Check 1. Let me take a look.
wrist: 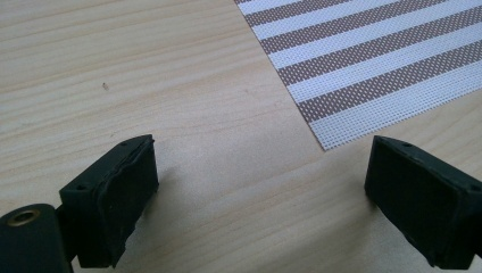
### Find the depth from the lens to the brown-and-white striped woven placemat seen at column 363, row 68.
approximately 5 inches

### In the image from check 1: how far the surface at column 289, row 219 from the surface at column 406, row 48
approximately 5 inches

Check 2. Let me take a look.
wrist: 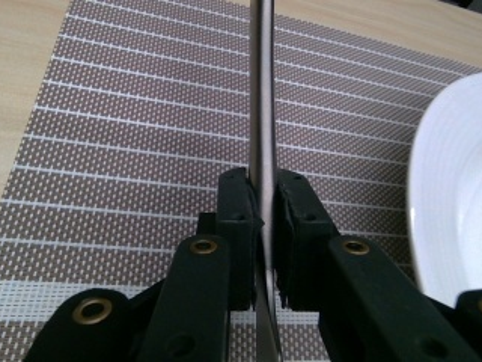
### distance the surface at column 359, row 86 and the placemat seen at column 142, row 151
approximately 5 inches

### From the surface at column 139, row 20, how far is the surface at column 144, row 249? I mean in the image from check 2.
approximately 4 inches

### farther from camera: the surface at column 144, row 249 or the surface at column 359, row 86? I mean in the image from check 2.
the surface at column 359, row 86

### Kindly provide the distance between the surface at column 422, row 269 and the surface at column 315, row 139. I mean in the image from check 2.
approximately 3 inches

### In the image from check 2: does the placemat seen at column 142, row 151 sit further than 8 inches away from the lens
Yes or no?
no

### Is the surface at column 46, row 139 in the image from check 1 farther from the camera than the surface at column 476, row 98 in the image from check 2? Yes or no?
no

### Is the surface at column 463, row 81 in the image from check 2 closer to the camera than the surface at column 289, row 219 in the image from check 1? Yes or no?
no

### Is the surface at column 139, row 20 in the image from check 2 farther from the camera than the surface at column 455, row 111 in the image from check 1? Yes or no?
yes

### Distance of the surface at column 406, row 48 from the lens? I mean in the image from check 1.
approximately 5 inches

